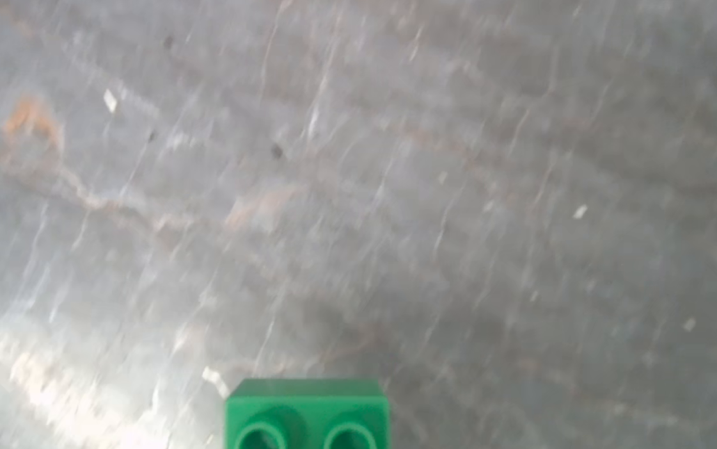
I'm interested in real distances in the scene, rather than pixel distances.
Input: Can you measure point (230,150) to point (500,207)?
Output: 8.6 cm
Input: Give me the range from the camera to point (386,28).
Output: 14.4 cm
Input: farther from camera: point (566,40) or point (15,217)?
Output: point (566,40)
Input: I'm wondering how far point (535,187) is from point (554,252).
Output: 2.0 cm
Input: What depth would a depth sensor at the camera report for point (500,207)?
Output: 14.2 cm
Input: Compute the depth of point (230,150) in camera coordinates.
Output: 13.4 cm
Input: From the camera's point of view, is point (535,187) more than 34 cm away? (Y/N)
Output: N
Input: What's the z-distance of point (554,252) from the camera?
Output: 14.3 cm
